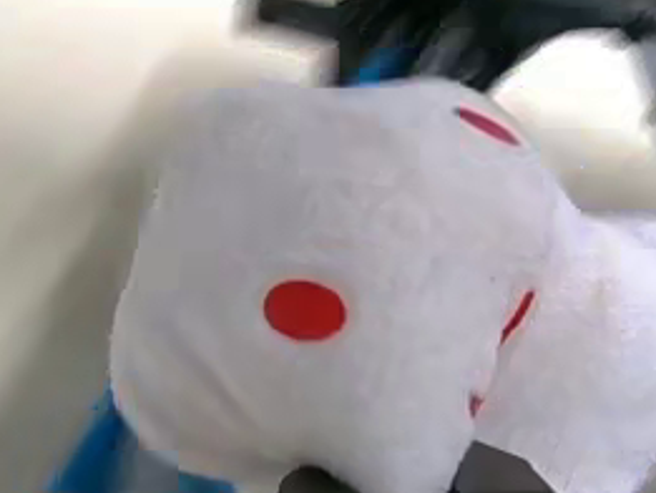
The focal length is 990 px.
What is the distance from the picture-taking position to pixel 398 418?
0.084 metres

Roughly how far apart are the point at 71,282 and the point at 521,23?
145 mm

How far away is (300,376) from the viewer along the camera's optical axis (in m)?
0.089

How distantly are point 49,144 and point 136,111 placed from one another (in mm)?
46

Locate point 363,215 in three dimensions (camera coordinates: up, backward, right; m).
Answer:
(0.003, -0.095, 0.003)

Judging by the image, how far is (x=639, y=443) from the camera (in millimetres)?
115

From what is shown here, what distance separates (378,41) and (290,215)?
18.8 centimetres

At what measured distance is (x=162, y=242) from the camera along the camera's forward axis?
0.102 m

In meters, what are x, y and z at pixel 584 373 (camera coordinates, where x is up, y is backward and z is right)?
(-0.015, -0.113, 0.029)

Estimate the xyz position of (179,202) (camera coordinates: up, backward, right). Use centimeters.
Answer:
(0.4, -10.3, -1.5)

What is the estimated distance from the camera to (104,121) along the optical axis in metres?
0.370

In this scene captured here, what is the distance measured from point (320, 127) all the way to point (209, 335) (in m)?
0.025

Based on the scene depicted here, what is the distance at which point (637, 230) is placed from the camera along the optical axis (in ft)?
0.453

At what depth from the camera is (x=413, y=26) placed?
27.5 centimetres

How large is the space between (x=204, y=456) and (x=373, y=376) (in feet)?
0.066

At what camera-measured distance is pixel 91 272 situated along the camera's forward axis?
292 millimetres

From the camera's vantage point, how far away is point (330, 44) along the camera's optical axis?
30.2 centimetres
